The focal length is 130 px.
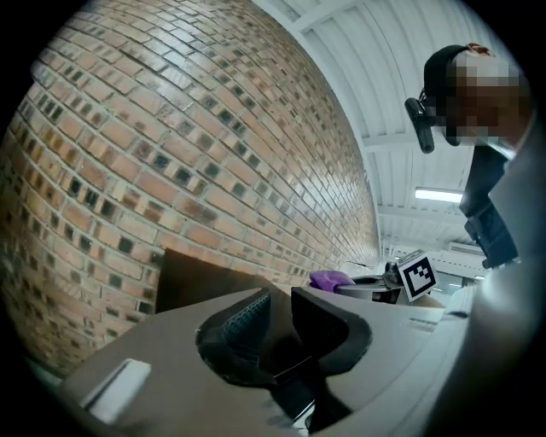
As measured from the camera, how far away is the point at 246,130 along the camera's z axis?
1.317 ft

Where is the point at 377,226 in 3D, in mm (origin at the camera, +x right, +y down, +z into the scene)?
(2213, 162, 2408)

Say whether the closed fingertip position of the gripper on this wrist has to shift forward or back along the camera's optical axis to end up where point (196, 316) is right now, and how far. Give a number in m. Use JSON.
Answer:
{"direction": "back", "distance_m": 0.053}

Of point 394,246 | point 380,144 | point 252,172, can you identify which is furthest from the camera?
point 394,246

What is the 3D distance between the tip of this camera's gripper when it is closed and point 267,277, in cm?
50.0

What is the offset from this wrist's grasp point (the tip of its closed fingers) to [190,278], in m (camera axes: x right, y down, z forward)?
(-0.189, 0.072, 0.118)

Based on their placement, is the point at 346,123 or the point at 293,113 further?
the point at 346,123

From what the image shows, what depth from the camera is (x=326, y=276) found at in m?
0.247

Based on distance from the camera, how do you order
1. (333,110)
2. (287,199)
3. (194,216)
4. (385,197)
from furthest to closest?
(385,197) > (333,110) > (287,199) > (194,216)

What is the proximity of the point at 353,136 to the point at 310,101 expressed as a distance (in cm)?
72.4

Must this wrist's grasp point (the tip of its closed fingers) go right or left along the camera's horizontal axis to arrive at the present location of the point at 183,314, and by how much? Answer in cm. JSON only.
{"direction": "left", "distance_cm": 6.2}

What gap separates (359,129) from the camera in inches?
51.90

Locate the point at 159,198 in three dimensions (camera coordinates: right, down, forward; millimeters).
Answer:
(-314, -56, 274)

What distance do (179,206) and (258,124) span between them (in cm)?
40.4

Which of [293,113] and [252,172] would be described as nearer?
[252,172]

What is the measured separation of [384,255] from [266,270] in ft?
18.133

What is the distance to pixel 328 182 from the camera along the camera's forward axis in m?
0.780

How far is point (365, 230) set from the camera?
163.2 centimetres

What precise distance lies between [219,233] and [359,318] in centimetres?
41.7

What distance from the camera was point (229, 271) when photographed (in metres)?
0.406

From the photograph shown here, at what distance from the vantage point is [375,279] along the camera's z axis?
22.1 centimetres

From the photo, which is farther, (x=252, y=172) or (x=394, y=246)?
(x=394, y=246)

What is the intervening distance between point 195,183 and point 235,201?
0.444 ft

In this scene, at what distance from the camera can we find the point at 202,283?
0.779 ft

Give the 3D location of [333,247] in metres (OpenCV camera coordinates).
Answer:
(0.457, 0.230, 0.966)

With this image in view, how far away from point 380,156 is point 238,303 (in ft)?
7.632

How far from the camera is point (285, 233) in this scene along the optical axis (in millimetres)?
589
